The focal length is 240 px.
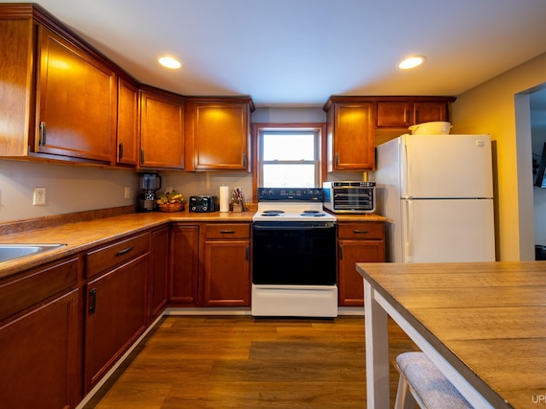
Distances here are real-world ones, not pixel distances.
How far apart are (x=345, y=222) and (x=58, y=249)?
1924 mm

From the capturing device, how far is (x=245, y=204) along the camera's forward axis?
2750mm

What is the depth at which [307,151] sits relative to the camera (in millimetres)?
2886

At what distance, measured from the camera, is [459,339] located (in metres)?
0.45

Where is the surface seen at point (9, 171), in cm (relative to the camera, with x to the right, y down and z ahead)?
(-156, -19, 145)

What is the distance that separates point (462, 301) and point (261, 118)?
103 inches

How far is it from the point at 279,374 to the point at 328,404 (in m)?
0.34

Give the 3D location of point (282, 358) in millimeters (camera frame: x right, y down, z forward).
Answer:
(70, 1059, 1623)

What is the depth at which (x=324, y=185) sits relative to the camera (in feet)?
8.57

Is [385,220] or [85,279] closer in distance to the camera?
[85,279]

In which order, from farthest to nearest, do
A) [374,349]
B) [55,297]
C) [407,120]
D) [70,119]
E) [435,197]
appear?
1. [407,120]
2. [435,197]
3. [70,119]
4. [55,297]
5. [374,349]

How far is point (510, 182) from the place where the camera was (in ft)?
6.18

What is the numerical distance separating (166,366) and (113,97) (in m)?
2.01

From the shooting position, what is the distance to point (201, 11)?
1.35 m

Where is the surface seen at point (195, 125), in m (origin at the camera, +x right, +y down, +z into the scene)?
(-0.80, -0.82, 2.50)

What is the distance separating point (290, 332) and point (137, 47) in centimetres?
241

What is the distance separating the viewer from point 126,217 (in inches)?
84.7

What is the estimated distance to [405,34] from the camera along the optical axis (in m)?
1.50

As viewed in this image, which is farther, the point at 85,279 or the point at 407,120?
the point at 407,120

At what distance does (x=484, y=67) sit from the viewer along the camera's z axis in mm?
1870

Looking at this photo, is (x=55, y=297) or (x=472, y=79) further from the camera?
(x=472, y=79)

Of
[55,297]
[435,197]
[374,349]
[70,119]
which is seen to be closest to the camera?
[374,349]

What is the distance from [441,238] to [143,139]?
9.04 feet
